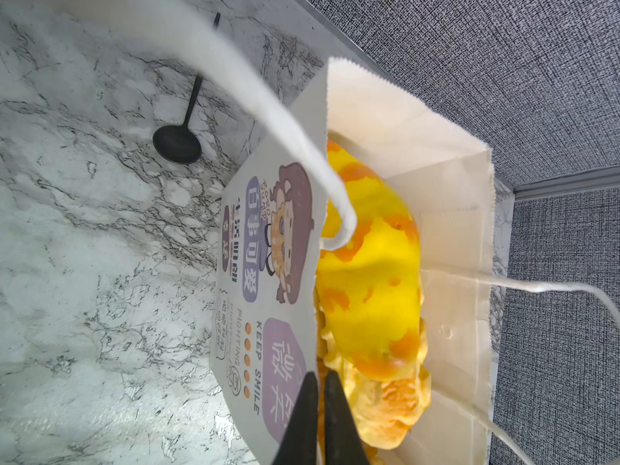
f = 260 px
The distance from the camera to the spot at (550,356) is 612 mm.
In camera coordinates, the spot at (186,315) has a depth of 309 mm.
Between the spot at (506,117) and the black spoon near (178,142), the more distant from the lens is the spot at (506,117).
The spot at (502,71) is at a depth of 473 mm.
